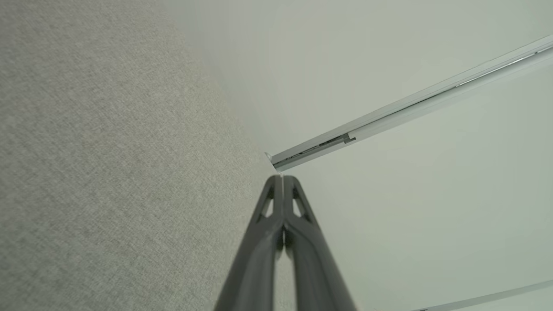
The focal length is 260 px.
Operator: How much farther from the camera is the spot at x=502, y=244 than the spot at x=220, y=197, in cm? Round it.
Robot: Looks like 59 centimetres.
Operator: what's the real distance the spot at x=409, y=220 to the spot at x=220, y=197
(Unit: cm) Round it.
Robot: My estimate is 82 centimetres.
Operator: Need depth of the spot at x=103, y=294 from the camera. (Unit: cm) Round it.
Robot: It's about 15 centimetres away.
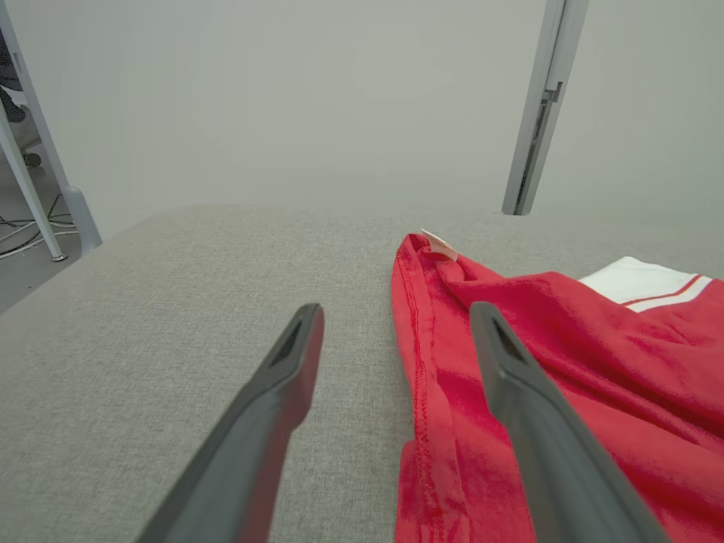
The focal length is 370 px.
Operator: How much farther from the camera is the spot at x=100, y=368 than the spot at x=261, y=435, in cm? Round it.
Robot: Looks like 18 centimetres.
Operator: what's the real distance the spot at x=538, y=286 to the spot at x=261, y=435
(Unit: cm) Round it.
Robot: My estimate is 20 centimetres.
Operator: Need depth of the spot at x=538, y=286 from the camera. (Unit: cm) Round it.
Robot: It's about 22 centimetres away.
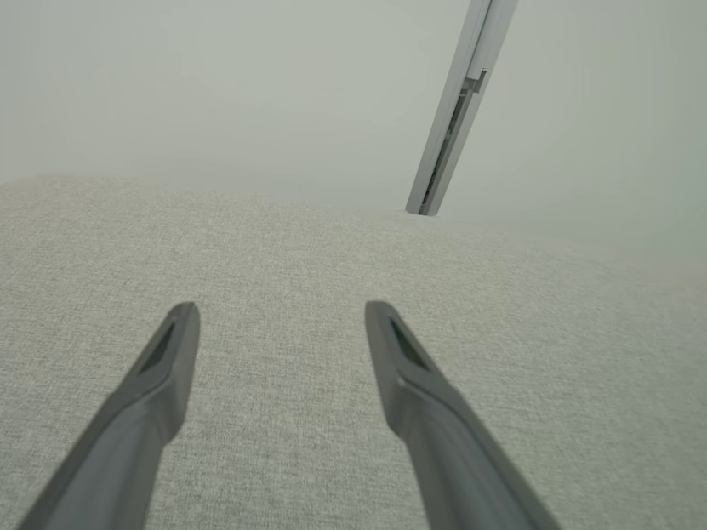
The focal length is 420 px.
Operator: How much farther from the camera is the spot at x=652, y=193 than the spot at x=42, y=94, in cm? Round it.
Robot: Looks like 23 centimetres.
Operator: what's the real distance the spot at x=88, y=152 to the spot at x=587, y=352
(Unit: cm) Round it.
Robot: My estimate is 79 centimetres.
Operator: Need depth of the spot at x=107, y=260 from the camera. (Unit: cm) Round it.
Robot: It's about 28 centimetres away.
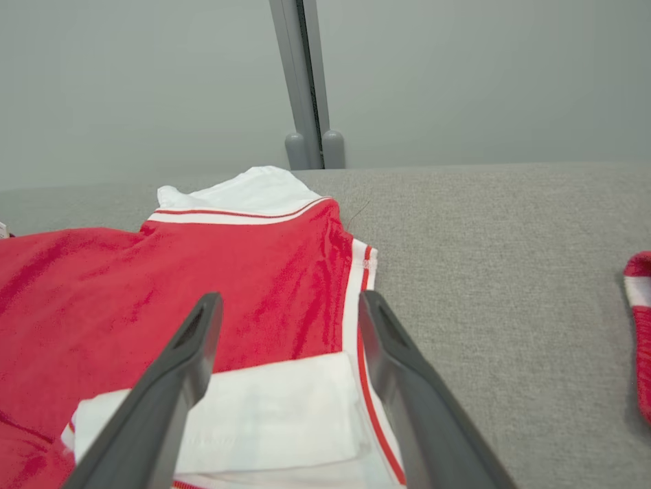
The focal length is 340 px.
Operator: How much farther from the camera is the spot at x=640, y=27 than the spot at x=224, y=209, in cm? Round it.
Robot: Looks like 15 centimetres.
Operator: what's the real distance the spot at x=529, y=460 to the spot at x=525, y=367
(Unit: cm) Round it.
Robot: My estimate is 4 centimetres.
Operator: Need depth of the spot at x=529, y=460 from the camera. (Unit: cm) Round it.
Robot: It's about 15 centimetres away.
